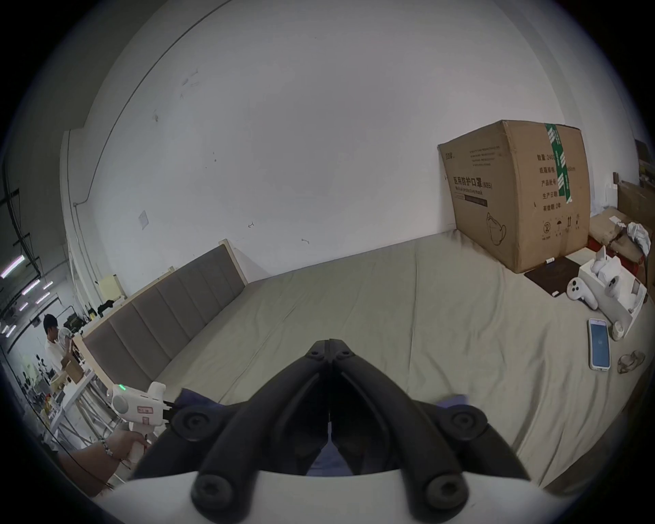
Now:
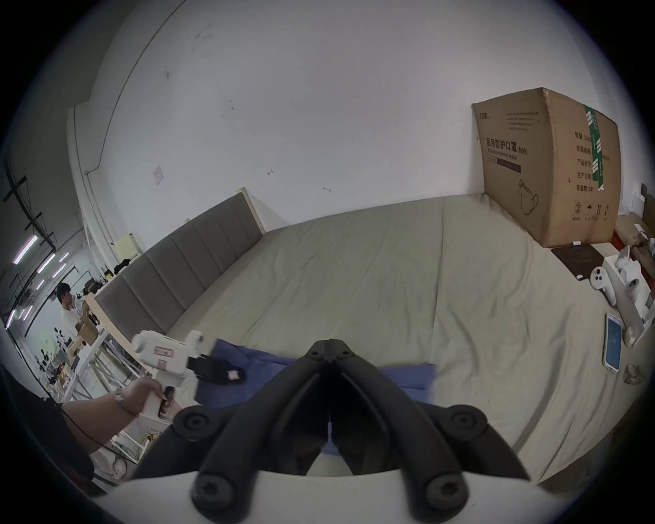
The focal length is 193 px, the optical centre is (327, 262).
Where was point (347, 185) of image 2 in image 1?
[324, 235]
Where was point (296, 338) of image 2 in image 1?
hidden
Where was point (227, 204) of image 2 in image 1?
[210, 255]
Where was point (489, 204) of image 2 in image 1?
[461, 240]
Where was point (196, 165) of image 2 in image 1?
[180, 214]
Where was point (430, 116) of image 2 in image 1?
[399, 162]
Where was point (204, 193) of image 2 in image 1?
[188, 242]
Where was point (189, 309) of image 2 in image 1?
[175, 359]
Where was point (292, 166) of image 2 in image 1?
[271, 219]
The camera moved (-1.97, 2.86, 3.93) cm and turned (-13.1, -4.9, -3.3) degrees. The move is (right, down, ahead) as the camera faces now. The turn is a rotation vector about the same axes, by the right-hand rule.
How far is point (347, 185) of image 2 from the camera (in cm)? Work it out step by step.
Match in image 1: (324, 235)
Lens distortion: small
With the camera's turn undone = (324, 235) rotated by (13.1, 4.9, 3.3) degrees = (344, 188)
Shift in x = 344 - 347 = -3 px, too small to triangulate
Depth ≈ 107.3 cm
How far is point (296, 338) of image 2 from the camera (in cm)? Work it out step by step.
Match in image 1: hidden, so can't triangulate
Depth ≈ 45.3 cm
